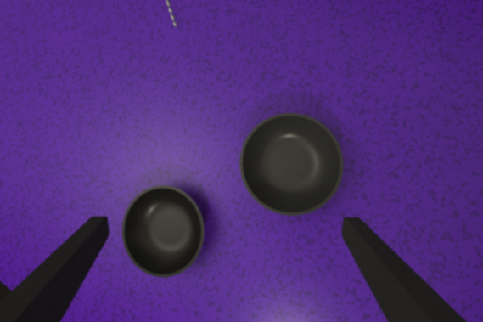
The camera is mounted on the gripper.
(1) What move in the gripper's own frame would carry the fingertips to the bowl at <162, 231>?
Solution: left by 7.3 cm, down by 12.2 cm, forward by 17.8 cm
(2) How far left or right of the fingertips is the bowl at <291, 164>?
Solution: right by 6.7 cm
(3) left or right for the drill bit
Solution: left
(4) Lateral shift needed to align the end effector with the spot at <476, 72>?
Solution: right by 24.5 cm
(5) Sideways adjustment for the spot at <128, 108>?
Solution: left by 12.2 cm
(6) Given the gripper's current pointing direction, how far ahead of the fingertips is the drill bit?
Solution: approx. 28.5 cm
